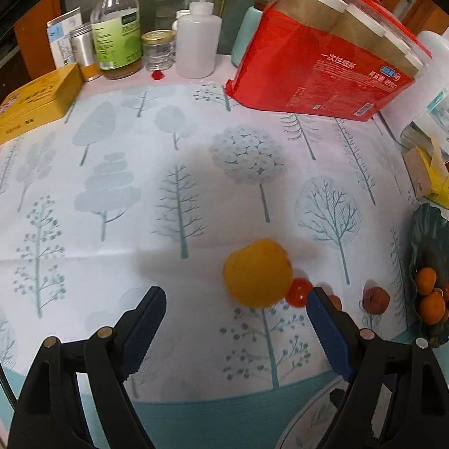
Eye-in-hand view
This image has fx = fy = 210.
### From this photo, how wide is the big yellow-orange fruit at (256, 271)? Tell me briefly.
About 4.9 cm, judging by the image.

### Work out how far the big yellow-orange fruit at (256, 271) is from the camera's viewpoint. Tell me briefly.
Roughly 14.1 cm from the viewpoint.

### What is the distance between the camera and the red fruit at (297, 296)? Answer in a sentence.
The red fruit at (297, 296) sits about 16.7 cm away.

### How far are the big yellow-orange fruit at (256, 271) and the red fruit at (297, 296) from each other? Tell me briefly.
Best guess: 5.4 cm.

